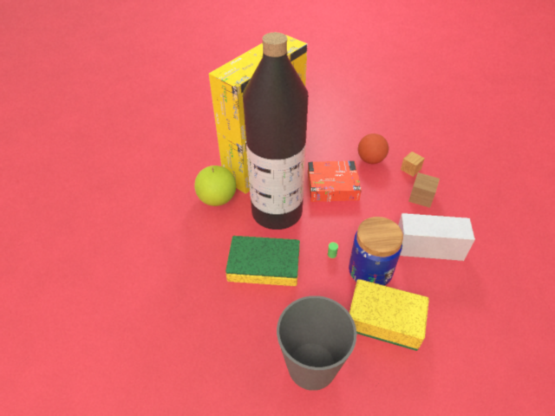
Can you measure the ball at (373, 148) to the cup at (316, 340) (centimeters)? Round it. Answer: 37 cm
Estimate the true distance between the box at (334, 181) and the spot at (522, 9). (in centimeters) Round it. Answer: 94 cm
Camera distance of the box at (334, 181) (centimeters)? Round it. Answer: 77 cm
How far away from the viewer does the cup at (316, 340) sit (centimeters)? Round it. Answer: 59 cm
